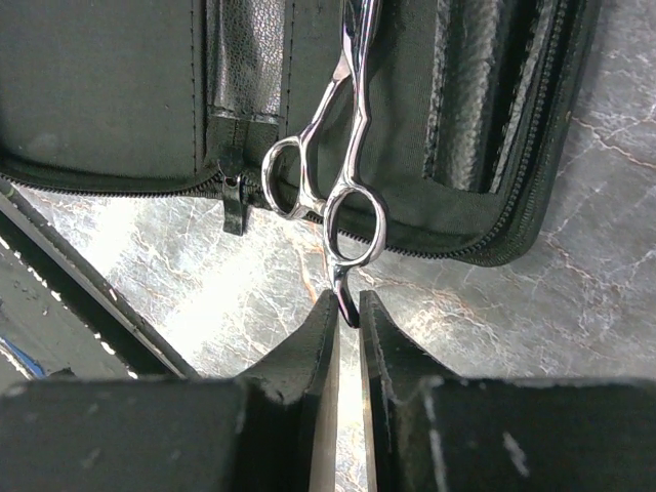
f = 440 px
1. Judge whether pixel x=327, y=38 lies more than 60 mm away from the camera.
Yes
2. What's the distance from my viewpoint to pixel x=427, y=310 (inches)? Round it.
6 in
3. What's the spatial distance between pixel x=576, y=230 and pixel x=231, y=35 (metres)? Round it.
0.13 m
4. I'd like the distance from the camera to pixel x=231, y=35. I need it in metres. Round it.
0.15 m
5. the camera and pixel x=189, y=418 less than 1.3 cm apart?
No
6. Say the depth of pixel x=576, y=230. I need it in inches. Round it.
5 in
